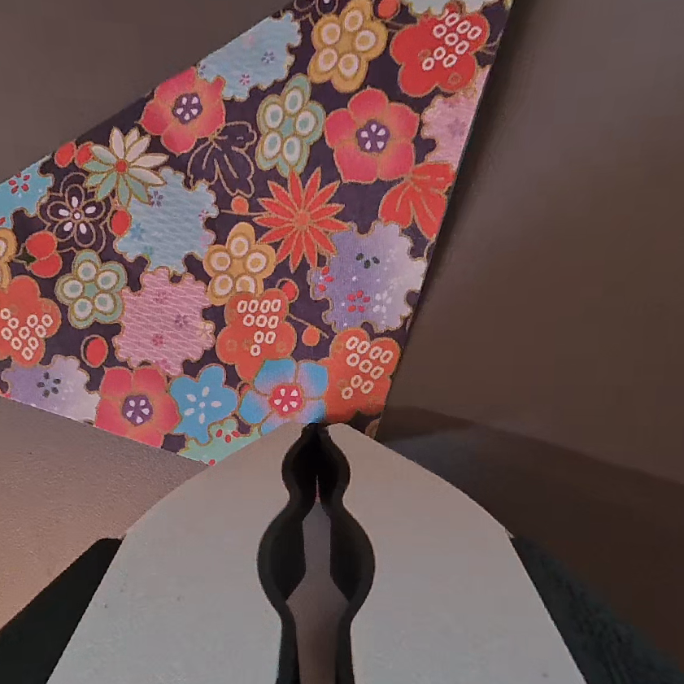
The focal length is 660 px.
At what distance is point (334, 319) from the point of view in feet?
0.50

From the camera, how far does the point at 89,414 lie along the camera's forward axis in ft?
0.51

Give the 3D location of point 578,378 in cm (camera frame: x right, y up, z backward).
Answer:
(5.0, -1.0, -14.2)

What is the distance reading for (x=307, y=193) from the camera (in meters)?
0.16

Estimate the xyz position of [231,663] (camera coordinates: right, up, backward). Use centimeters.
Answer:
(-1.3, -3.7, -6.9)

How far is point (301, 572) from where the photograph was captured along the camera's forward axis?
0.330 ft

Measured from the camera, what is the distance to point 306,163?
0.16 meters

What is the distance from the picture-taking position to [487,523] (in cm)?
9.5

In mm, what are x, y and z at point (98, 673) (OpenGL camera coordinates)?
(-28, -38, -68)

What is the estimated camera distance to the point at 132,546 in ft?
0.29

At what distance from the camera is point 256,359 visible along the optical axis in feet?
0.50

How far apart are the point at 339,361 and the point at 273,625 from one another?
80 millimetres

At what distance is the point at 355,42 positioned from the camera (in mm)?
168
